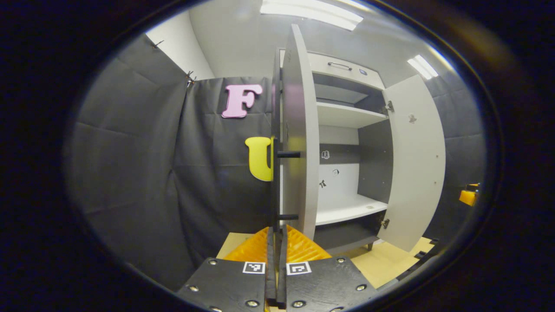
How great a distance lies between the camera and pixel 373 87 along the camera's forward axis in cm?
41.0

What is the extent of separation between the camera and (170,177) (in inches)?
31.89

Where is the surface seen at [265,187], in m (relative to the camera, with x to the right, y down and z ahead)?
(-0.077, 0.231, 0.932)

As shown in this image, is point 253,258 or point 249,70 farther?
point 249,70

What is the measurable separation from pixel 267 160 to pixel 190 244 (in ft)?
3.603

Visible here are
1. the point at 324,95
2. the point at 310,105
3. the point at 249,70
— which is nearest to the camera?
the point at 310,105

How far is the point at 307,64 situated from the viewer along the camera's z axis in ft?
0.574

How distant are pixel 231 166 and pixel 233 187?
0.164 metres

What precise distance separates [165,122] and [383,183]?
1.388 metres

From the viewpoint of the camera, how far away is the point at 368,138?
56.6 centimetres

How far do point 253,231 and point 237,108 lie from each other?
3.436 ft

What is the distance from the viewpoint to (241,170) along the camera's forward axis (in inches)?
36.10

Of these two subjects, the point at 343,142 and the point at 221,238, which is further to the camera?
the point at 221,238

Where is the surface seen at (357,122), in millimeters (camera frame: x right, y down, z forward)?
(371, -183, 535)

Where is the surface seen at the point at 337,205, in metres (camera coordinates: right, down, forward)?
(0.280, 0.246, 0.557)

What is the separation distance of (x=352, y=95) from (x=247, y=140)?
2.345ft

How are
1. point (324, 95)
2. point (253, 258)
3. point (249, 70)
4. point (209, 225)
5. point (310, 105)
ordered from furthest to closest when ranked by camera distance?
point (249, 70)
point (209, 225)
point (324, 95)
point (310, 105)
point (253, 258)

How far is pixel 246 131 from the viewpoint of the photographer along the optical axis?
3.059ft

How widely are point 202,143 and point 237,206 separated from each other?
1.856ft

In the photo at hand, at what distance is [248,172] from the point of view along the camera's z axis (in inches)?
36.32

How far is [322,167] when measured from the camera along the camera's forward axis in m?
0.608

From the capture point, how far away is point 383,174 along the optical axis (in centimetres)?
47.5
